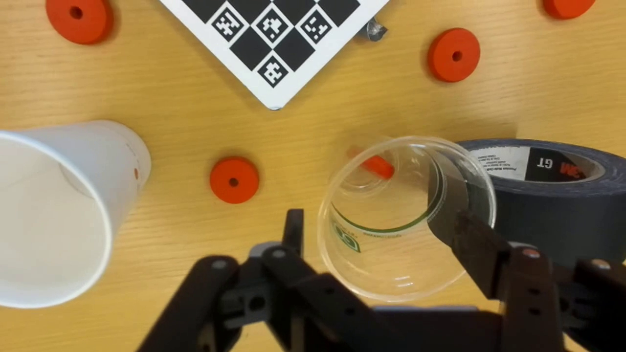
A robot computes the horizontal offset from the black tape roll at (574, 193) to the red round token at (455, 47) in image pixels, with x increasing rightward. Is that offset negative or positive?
negative
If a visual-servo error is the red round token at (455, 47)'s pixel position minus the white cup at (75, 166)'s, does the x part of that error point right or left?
right
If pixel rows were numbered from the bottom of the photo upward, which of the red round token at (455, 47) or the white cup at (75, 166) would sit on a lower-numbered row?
the white cup
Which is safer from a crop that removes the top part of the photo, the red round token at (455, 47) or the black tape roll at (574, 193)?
the black tape roll
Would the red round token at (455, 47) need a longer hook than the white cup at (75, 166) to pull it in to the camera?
yes
